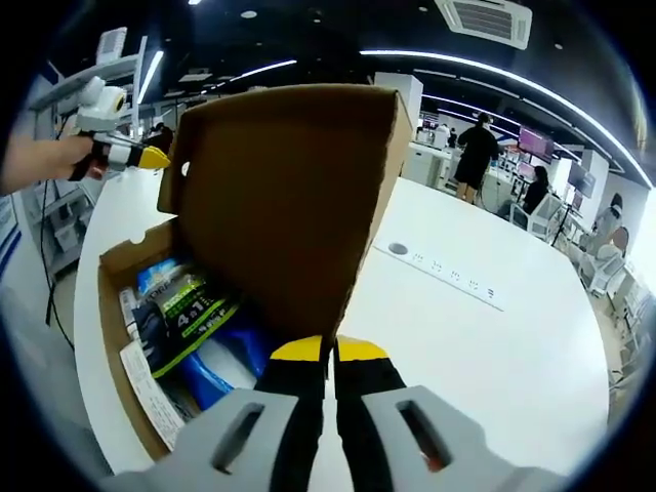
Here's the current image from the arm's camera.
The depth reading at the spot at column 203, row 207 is 22.9 cm.
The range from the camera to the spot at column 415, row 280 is 34.4 cm.
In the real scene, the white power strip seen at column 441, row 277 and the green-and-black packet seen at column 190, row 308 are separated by 38.8 cm, point to point.
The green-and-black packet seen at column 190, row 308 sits 17.5 cm from the camera.
